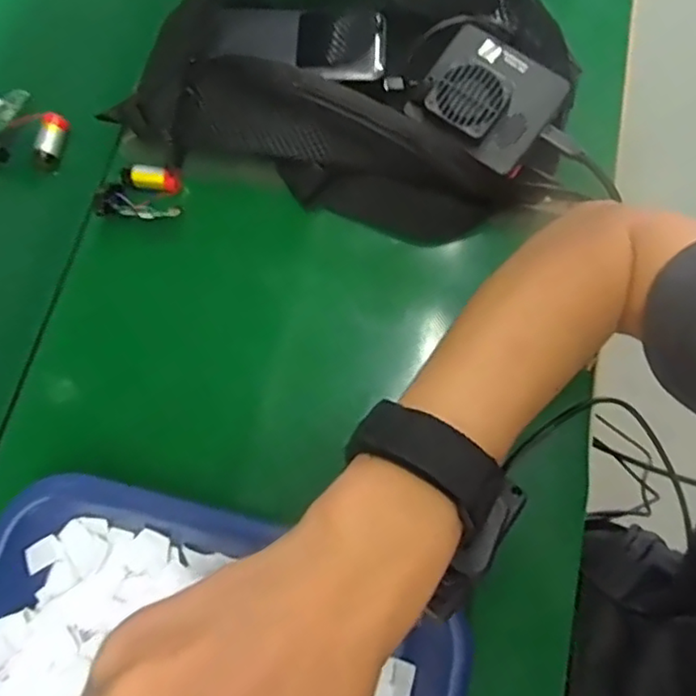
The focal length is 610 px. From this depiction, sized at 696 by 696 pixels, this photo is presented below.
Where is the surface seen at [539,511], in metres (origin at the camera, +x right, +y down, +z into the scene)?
(0.116, 0.097, 0.376)

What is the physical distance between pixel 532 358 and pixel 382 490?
8.9cm

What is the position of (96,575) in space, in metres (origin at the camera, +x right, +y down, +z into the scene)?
(-0.135, 0.122, 0.351)

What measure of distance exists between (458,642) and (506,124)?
0.285 m

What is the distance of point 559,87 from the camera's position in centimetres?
35.4

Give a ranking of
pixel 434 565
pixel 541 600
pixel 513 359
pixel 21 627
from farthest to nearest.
pixel 541 600 → pixel 21 627 → pixel 513 359 → pixel 434 565

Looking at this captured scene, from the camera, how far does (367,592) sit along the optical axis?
0.208 m

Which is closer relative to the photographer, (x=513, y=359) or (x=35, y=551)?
(x=513, y=359)

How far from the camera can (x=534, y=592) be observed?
1.216 ft

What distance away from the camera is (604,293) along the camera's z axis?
11.03 inches

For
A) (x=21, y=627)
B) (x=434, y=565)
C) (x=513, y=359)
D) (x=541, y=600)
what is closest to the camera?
(x=434, y=565)

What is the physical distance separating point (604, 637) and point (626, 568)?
2.09 inches

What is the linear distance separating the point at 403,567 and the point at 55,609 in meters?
0.220

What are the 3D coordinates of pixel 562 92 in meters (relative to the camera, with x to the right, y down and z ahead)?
(0.131, -0.155, 0.354)

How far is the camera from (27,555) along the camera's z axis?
0.346m

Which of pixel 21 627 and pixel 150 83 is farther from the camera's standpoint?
pixel 150 83

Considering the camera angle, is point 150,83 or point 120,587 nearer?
point 120,587

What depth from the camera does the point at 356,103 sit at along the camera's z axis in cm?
35.2

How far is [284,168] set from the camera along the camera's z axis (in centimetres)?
40.9

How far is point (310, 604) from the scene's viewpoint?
0.194 metres

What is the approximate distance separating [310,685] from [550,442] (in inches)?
9.12

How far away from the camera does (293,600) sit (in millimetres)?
192

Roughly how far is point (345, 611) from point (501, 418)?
0.096 meters
